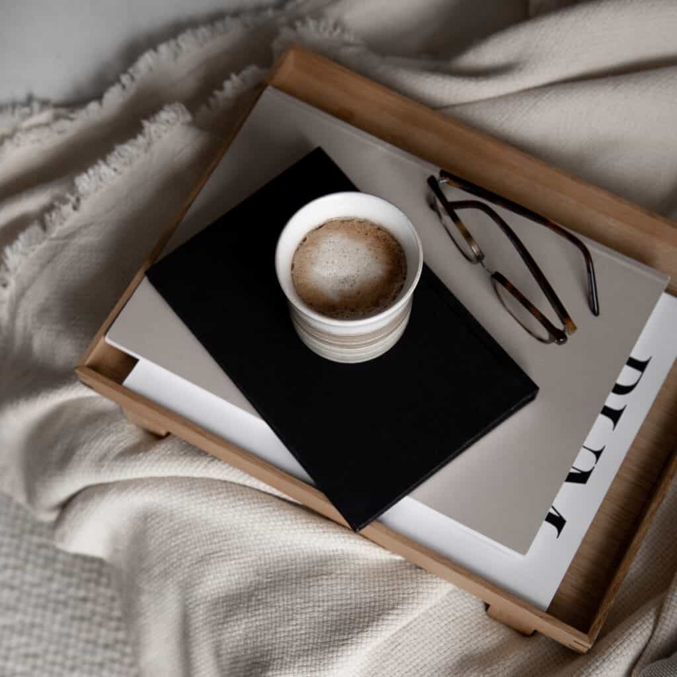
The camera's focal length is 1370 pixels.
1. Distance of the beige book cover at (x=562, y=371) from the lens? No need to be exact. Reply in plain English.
Approximately 866 mm.
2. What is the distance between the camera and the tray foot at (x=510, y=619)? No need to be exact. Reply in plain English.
It's roughly 896 mm from the lens.
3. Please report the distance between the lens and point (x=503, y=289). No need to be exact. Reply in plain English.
886 mm.
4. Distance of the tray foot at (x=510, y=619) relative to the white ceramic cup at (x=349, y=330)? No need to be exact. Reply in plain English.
Estimated: 234 mm.
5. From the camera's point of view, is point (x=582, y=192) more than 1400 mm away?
no
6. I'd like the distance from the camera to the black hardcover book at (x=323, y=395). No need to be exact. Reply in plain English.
Approximately 850 mm.
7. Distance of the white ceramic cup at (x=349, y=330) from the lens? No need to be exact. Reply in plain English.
About 807 mm from the camera.
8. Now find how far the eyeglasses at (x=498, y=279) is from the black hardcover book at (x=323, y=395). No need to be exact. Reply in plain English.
About 135 mm, straight-line.
